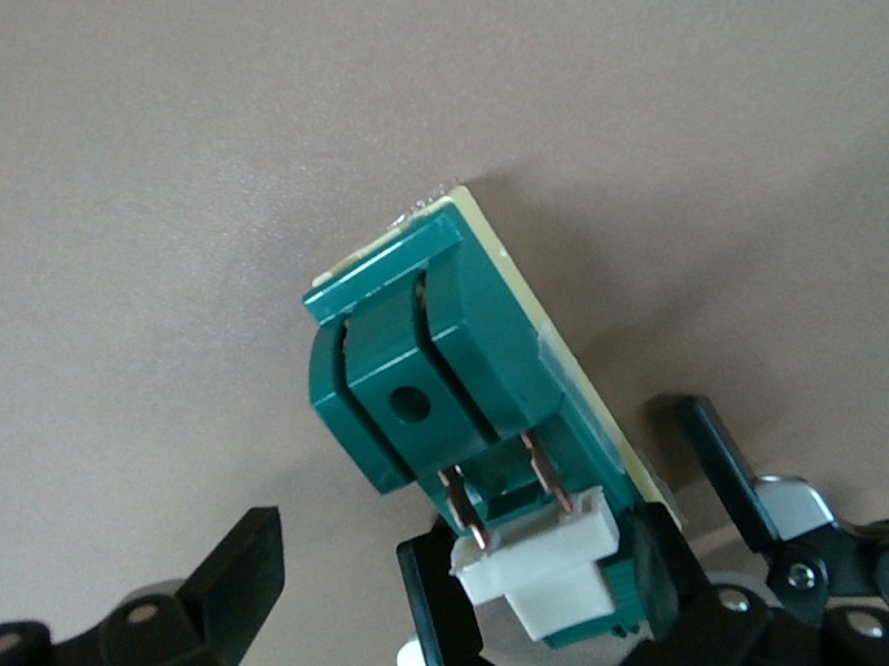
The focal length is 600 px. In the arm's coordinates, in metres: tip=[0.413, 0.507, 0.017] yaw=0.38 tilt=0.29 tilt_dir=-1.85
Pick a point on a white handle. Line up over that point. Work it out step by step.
White handle: at (541, 575)
Going straight down, the gripper lands at: (459, 515)
Gap right in the image ≈ 0.026 m
Gap up in the image ≈ 0.005 m (measured parallel to the ground, though from here the point appears below the landing spot)
Image right, in the arm's axes = (cos(yaw), sin(yaw)) = (cos(0.38), sin(0.38)) = (0.929, 0.371)
Image up, in the arm's axes = (-sin(yaw), cos(yaw)) = (-0.371, 0.929)
Move = gap right × image right + gap up × image up = 0.026 × (0.929, 0.371) + 0.005 × (-0.371, 0.929) = (0.022, 0.014) m
Goal = tip + move = (0.413, 0.507) + (0.022, 0.014) = (0.435, 0.521) m
Distance to move = √(0.022² + 0.014²) = 0.026 m
Already lined up (within 0.02 m)? 0.026 ≥ 0.02, so no
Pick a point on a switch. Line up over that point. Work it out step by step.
Switch: at (450, 373)
Going straight down, the gripper lands at: (459, 515)
Gap right in the image ≈ 0.007 m
Gap up in the image ≈ 0.058 m
Image right, in the arm's axes = (cos(yaw), sin(yaw)) = (cos(0.38), sin(0.38)) = (0.929, 0.371)
Image up, in the arm's axes = (-sin(yaw), cos(yaw)) = (-0.371, 0.929)
Move = gap right × image right + gap up × image up = 0.007 × (0.929, 0.371) + 0.058 × (-0.371, 0.929) = (-0.015, 0.056) m
Goal = tip + move = (0.413, 0.507) + (-0.015, 0.056) = (0.398, 0.563) m
Distance to move = √((-0.015)² + 0.056²) = 0.058 m
Already lined up (within 0.02 m)? 0.058 ≥ 0.02, so no
